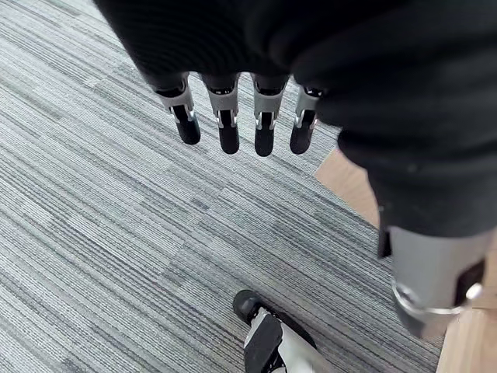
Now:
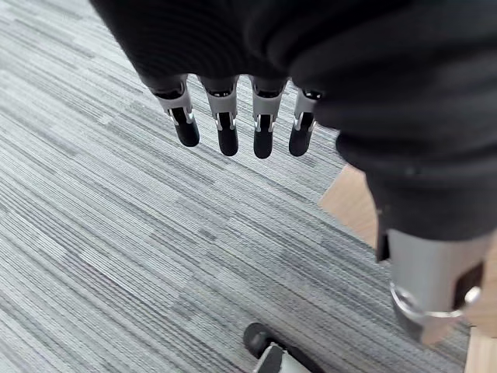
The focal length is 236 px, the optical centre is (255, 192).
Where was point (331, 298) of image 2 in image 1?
[320, 267]
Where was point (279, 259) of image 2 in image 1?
[271, 229]
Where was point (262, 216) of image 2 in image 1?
[256, 187]
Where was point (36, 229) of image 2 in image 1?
[20, 194]
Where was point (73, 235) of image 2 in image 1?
[59, 201]
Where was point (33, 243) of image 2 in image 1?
[17, 208]
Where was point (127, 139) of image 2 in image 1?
[115, 103]
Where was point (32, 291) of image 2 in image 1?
[17, 255]
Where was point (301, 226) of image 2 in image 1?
[295, 198]
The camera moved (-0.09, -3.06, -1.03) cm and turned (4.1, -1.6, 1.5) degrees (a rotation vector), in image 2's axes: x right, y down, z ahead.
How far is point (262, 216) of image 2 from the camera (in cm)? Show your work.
Same point in image 1: (256, 187)
Lens distortion: small
With the camera's turn undone = (256, 187) rotated by (-4.1, 1.6, -1.5) degrees = (263, 204)
Parallax in y = 204 - 216 = -12 px
Pixels from centre = 204 - 192 = 12 px
Depth = (focal length * move down - pixels from centre * move ahead) / parallax = (236 * (-3.06) - 12 * (-1.03)) / (-12) = (-722.16 - (-12.36)) / (-12) = -709.8 / (-12) = 59.1 cm
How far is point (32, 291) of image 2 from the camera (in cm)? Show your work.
Same point in image 1: (17, 255)
Lens distortion: small
With the camera's turn undone = (17, 255) rotated by (-4.1, 1.6, -1.5) degrees = (27, 278)
Parallax in y = 278 - 291 = -13 px
Pixels from centre = 278 - 192 = 86 px
Depth = (focal length * move down - pixels from centre * move ahead) / parallax = (236 * (-3.06) - 86 * (-1.03)) / (-13) = (-722.16 - (-88.58)) / (-13) = -633.58 / (-13) = 48.7 cm
